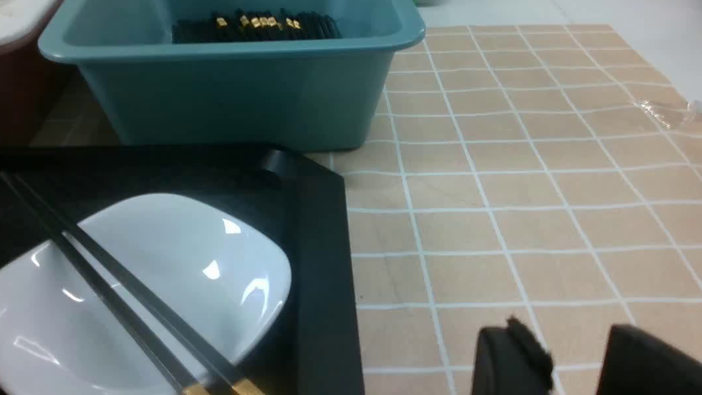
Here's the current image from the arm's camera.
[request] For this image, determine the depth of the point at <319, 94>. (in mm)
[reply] 393 millimeters.
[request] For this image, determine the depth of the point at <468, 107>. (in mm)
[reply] 499 millimeters.
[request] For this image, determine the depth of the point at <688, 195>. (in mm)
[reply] 407 millimeters.
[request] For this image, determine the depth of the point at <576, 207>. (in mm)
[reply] 393 millimeters.
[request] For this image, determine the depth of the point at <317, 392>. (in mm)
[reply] 237 millimeters.
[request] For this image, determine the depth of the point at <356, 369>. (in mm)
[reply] 247 millimeters.
